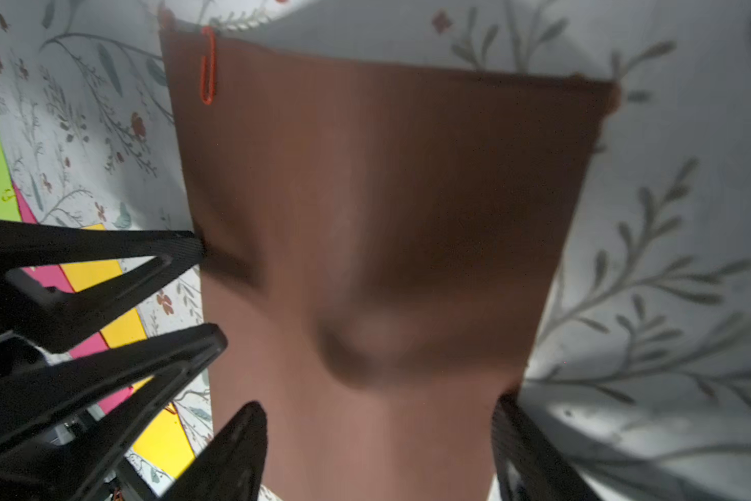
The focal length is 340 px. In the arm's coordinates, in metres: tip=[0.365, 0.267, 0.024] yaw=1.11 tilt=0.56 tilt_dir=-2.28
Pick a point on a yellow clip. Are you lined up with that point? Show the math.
Yellow clip: at (6, 196)
Spot straight below the gripper: (412, 384)
Gap right in the picture ≈ -0.405 m
Gap up in the picture ≈ 0.001 m
Picture right, in the arm's axes = (cos(yaw), sin(yaw)) = (cos(1.11), sin(1.11)) = (0.445, 0.896)
Picture up, in the arm's axes = (-sin(yaw), cos(yaw)) = (-0.896, 0.445)
Move = gap right * picture right + gap up * picture up = -0.405 * (0.445, 0.896) + 0.001 * (-0.896, 0.445) = (-0.181, -0.362) m
Goal = tip + move = (0.365, 0.267) + (-0.181, -0.362) = (0.184, -0.095) m
Distance to move = sqrt((-0.181)^2 + (-0.362)^2) = 0.405 m
Lined up (within 0.02 m)? 0.405 >= 0.02, so no
